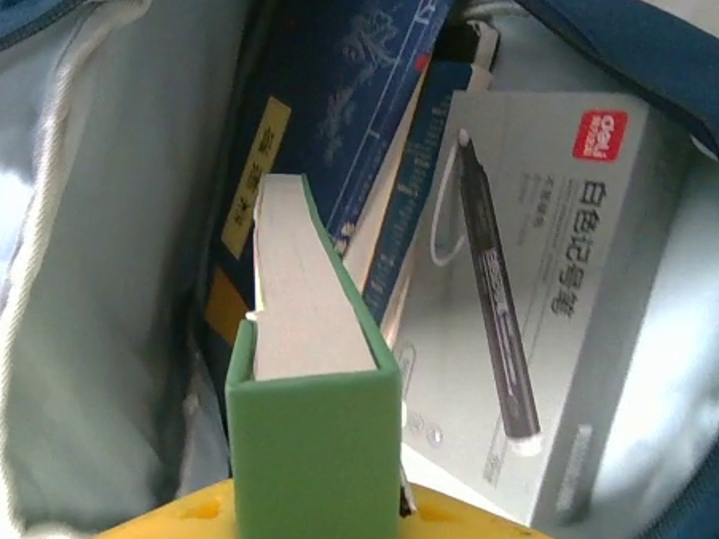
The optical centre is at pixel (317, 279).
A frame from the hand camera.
How many cm is the yellow label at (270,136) from the camera along each axis? The axes are x right, y up, z backward; give signed x, y, z.

(-2.6, 8.0, -35.0)

Could you estimate the x, y, z coordinates of the navy book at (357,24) relative to the camera? I'd like them in cm, and the axes are x right, y up, z backward.

(1.9, 12.1, -29.6)

